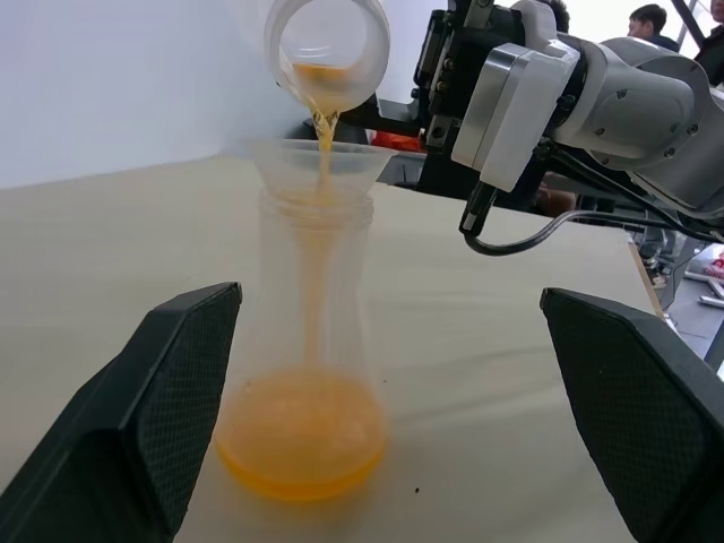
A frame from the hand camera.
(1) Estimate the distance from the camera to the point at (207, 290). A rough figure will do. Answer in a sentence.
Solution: That's 4 inches.
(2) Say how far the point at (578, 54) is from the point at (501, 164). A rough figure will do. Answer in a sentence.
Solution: My estimate is 2 inches.
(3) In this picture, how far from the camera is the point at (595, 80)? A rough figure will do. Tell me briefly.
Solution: Approximately 7 inches.
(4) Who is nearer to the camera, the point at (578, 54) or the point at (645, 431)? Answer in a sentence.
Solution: It looks like the point at (645, 431) is nearer.
